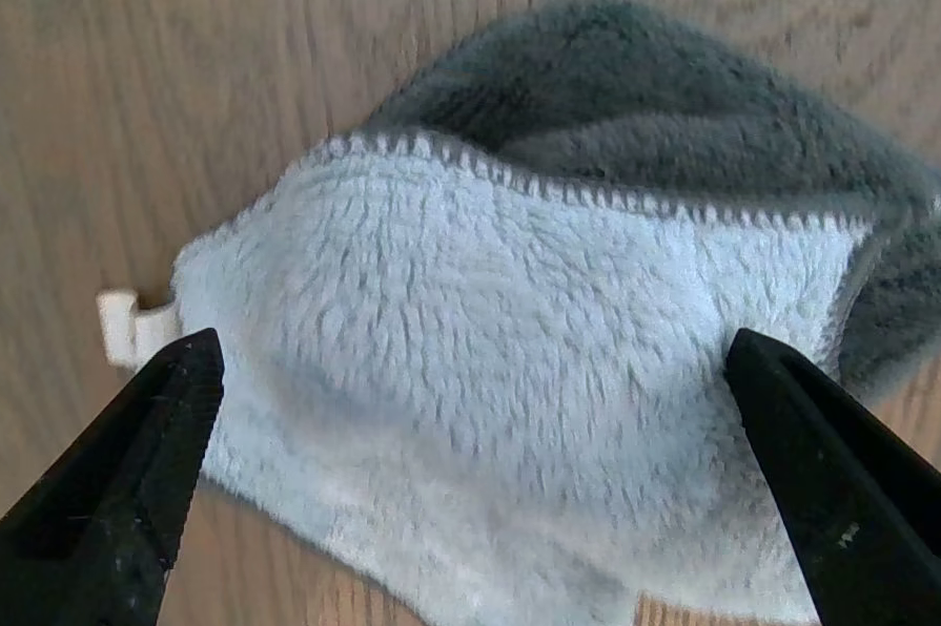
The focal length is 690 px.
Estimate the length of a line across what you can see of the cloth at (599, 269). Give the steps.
Physical size ≈ 14.8 cm
Opposite edges: (368, 578), (756, 62)
Size in pixels = sqrt((756 - 368)^2 + (578 - 62)^2) = 646 px
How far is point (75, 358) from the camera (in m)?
0.172
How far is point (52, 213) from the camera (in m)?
0.157
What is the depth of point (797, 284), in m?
0.116
